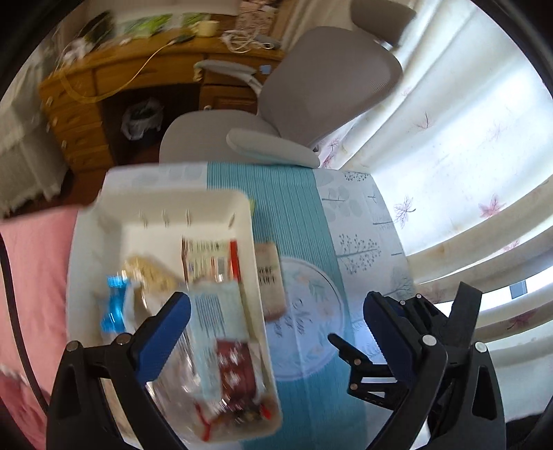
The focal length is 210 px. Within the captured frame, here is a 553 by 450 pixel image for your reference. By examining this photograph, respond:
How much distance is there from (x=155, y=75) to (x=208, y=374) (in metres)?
0.96

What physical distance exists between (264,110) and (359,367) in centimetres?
86.3

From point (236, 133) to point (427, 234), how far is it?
45.2 centimetres

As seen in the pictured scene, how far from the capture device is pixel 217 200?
11.26 inches

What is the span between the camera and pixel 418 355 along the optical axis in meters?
0.06

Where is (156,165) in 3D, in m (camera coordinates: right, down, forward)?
(-0.231, -0.134, 0.351)

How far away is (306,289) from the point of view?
0.34m

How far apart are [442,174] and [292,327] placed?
1.440ft

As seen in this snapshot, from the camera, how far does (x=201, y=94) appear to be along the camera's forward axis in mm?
742

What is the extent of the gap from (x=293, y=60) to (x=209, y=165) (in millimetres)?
539

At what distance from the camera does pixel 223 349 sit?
0.657ft

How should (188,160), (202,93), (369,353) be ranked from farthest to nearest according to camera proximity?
(202,93) > (188,160) > (369,353)

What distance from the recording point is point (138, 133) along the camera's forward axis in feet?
3.11

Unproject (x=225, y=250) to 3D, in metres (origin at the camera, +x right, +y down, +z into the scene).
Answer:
(-0.076, 0.023, 0.315)

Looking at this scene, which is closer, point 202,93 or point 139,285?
point 139,285

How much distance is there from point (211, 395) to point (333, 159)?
64.8 centimetres

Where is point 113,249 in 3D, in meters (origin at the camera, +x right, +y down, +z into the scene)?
(-0.257, 0.022, 0.266)

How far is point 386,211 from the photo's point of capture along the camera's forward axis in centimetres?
49.6

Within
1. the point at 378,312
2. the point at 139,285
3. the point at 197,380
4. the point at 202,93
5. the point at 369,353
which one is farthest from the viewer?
the point at 202,93

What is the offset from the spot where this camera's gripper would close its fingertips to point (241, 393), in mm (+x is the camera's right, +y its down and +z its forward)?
(-36, 132, 48)

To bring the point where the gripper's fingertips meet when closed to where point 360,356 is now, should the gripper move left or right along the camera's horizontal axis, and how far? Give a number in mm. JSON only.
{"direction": "right", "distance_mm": 86}

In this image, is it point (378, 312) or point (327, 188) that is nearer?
point (378, 312)

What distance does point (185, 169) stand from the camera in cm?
36.7

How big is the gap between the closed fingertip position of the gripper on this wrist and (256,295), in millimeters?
113

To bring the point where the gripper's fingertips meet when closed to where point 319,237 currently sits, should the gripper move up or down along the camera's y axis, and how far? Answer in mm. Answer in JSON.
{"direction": "up", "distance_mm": 29}

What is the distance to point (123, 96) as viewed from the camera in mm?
787

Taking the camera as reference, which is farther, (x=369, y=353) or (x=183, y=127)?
(x=183, y=127)
